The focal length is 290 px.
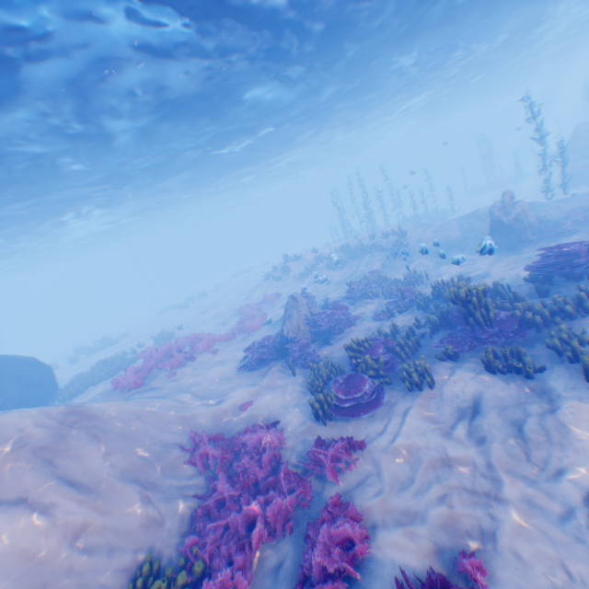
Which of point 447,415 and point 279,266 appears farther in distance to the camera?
point 279,266

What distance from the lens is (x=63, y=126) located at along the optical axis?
42.9 feet

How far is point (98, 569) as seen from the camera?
510 centimetres

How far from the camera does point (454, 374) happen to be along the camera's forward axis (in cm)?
820

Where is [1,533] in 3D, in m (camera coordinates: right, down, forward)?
(-4.83, 3.94, 4.86)

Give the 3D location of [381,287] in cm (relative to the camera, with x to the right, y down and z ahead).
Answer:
(480, -38, 1625)

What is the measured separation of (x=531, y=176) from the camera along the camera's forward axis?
39.0 metres

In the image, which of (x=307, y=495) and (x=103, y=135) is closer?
(x=307, y=495)

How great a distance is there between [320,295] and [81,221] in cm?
2701

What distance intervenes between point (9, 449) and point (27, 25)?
10635mm

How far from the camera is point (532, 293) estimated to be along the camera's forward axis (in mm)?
9445

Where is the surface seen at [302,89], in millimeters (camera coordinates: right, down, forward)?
(490, -12831, 18453)

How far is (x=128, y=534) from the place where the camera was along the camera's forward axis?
5695 millimetres

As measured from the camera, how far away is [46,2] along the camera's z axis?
7531 mm

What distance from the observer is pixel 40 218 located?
2472 centimetres

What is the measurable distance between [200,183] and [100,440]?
31.4m

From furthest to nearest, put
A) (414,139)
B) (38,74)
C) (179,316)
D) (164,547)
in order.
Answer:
(414,139) → (179,316) → (38,74) → (164,547)

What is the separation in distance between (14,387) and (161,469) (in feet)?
41.3

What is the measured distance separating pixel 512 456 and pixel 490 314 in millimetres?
3518

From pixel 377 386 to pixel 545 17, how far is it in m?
30.8

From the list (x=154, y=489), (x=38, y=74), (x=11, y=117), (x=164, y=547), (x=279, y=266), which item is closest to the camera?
(x=164, y=547)

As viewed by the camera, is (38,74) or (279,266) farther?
(279,266)

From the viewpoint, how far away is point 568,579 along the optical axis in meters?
3.94
